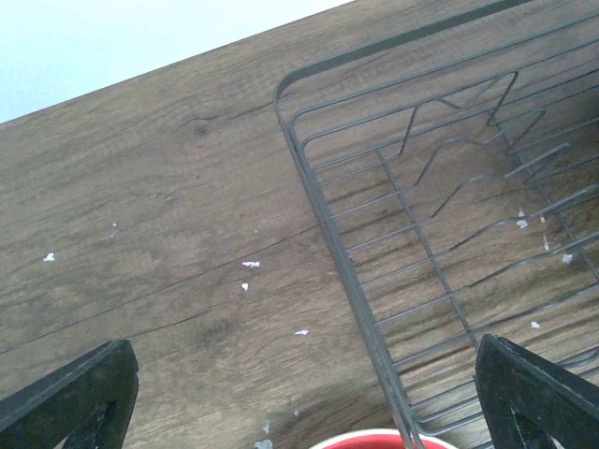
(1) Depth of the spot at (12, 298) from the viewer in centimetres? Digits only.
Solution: 31.7
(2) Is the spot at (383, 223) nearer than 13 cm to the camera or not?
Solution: No
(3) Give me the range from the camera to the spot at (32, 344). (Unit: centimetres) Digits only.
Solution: 30.3
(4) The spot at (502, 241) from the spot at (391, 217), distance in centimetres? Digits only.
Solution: 9.3
